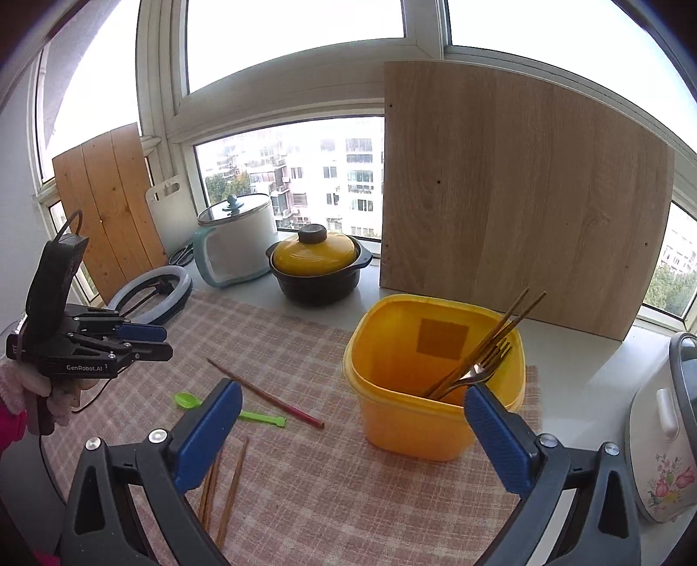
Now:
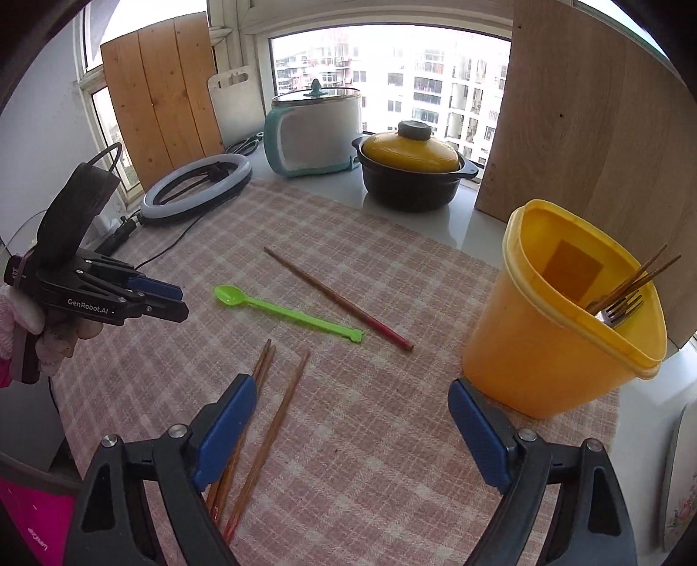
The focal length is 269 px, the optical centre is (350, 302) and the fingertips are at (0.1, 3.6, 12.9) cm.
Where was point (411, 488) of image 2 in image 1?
[337, 528]
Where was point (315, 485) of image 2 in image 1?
[266, 531]
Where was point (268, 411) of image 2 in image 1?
[226, 483]
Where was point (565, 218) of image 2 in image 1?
[418, 301]
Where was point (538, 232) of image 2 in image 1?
[397, 320]
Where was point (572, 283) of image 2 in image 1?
[447, 348]
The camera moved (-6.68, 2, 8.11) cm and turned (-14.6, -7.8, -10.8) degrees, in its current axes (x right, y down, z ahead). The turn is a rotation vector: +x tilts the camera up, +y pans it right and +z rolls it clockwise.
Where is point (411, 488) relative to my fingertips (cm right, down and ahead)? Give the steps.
Same point in image 1: (337, 528)
Lens distortion: too large to triangulate
Depth ≈ 16.9 cm
Right of the camera ≈ 4.8 cm
Down from the camera ≈ 14.6 cm
From the fingertips = (right, down, depth) - fingertips = (4.8, 14.6, 16.9) - (0.1, 3.6, 12.9) = (4.7, 11.0, 4.0) cm
Is that point where the fingertips would close? no
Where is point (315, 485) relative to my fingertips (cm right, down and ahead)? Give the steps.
Same point in image 1: (266, 531)
Lens distortion: too large to triangulate
Depth ≈ 17.4 cm
Right of the camera ≈ -2.8 cm
Down from the camera ≈ 14.3 cm
From the fingertips = (right, down, depth) - fingertips = (-2.8, 14.3, 17.4) - (0.1, 3.6, 12.9) = (-2.9, 10.7, 4.5) cm
Is that point where the fingertips would close? no
